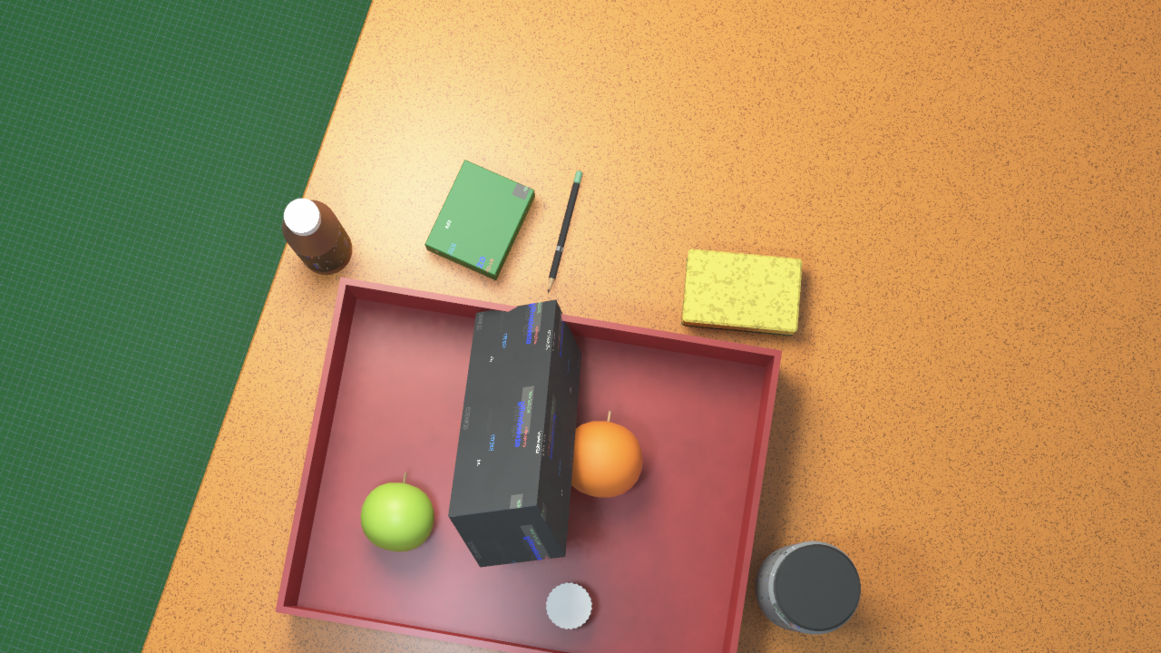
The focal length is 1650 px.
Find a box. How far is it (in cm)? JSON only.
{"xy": [517, 436], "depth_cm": 136.8}
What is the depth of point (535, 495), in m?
1.32
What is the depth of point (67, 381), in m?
2.33
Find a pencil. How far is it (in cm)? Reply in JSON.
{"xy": [564, 229], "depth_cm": 155.2}
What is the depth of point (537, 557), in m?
1.37
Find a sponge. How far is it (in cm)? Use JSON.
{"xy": [742, 292], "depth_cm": 152.0}
